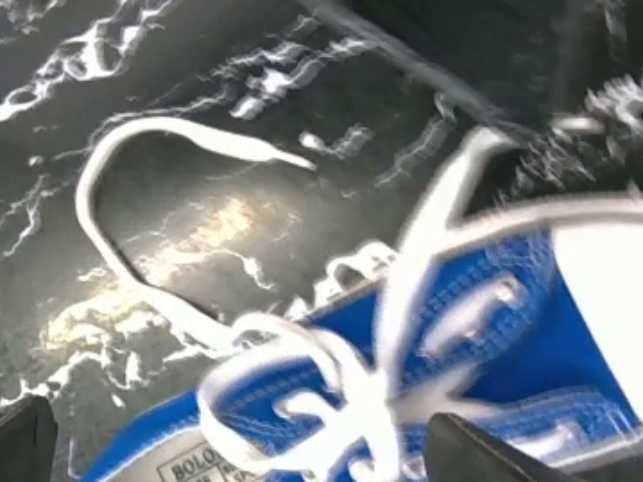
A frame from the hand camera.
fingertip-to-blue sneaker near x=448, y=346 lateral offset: right by 72 millimeters
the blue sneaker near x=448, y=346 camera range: 234 millimeters
